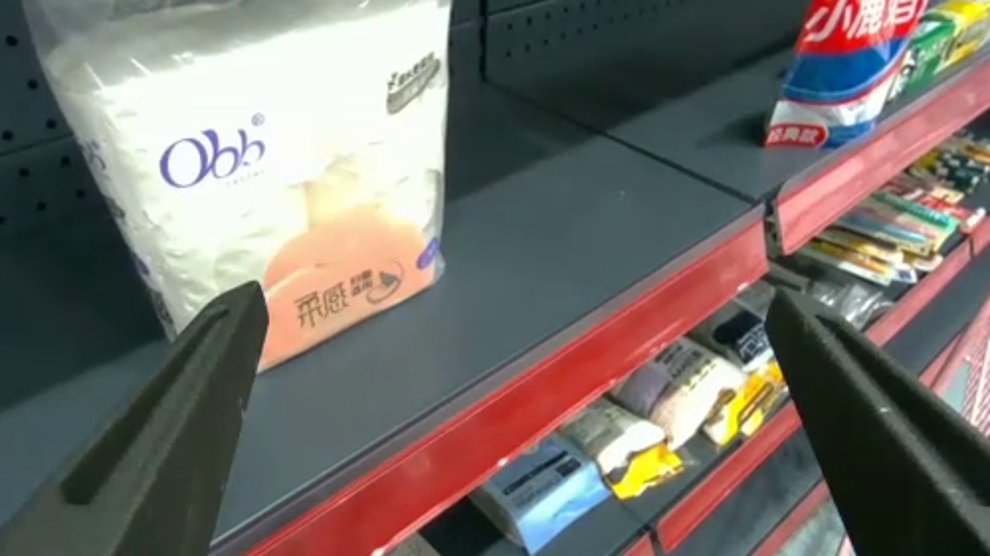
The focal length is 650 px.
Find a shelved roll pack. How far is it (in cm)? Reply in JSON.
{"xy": [250, 80], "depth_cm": 25.0}
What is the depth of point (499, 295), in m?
0.381
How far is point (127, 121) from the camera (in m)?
0.237
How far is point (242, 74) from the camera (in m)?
0.248
